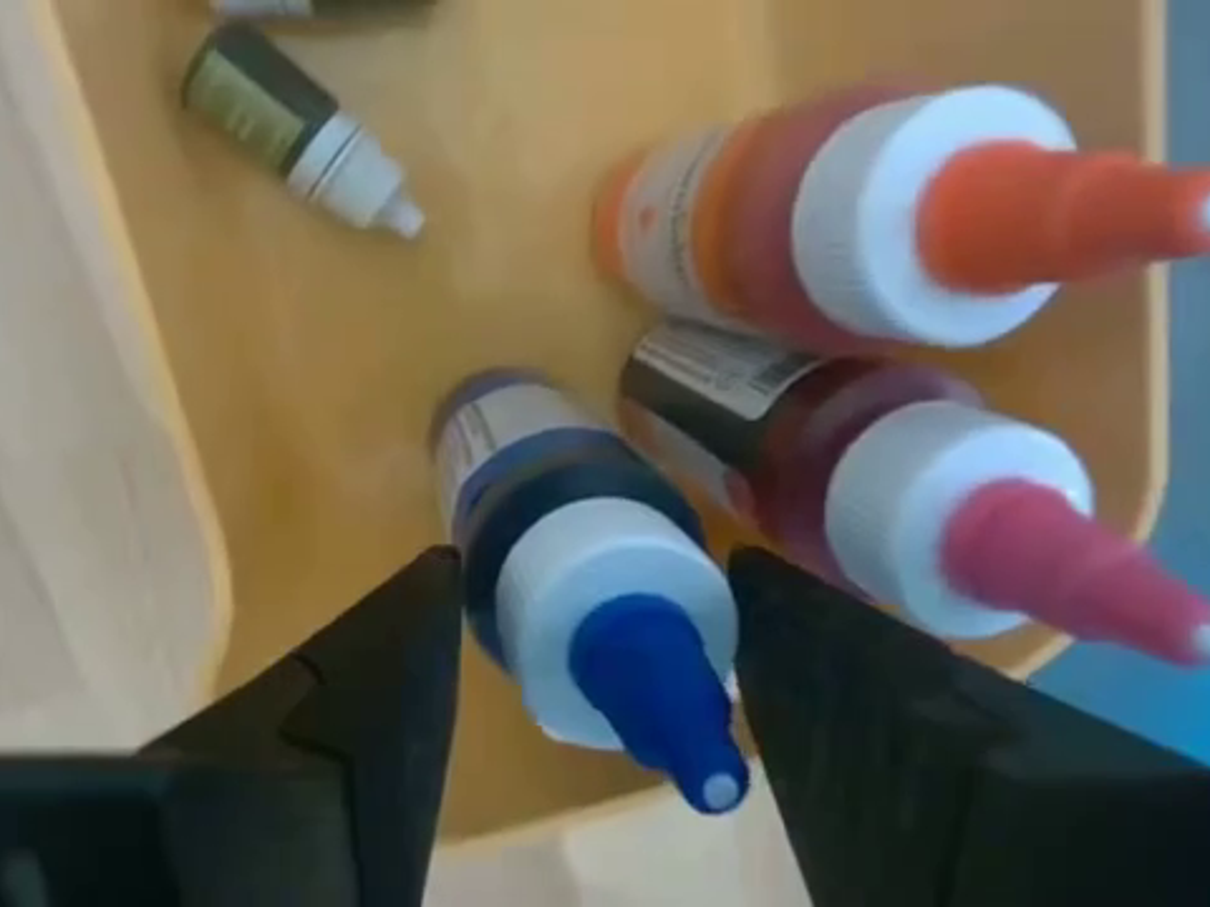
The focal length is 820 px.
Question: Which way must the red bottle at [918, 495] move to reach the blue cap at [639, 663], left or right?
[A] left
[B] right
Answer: [A] left

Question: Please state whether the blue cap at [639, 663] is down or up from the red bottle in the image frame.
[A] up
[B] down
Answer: [B] down

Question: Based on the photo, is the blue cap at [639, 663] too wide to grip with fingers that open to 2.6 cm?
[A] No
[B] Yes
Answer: [A] No

